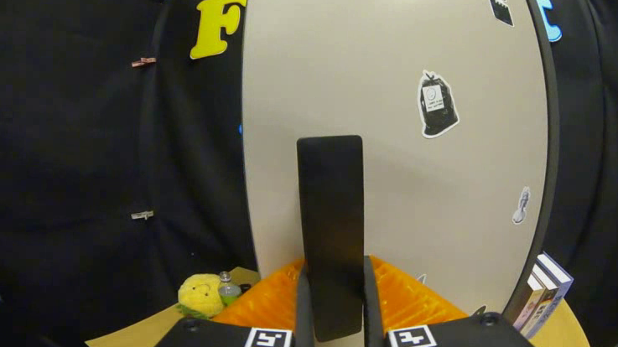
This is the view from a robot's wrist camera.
- What's the distance from my viewpoint to the black door handle located at (330,224) (mm)?
- Roughly 114 mm from the viewpoint.
- What's the minimum gripper opening that fits around the black door handle located at (330,224) (mm)?
- Roughly 27 mm.
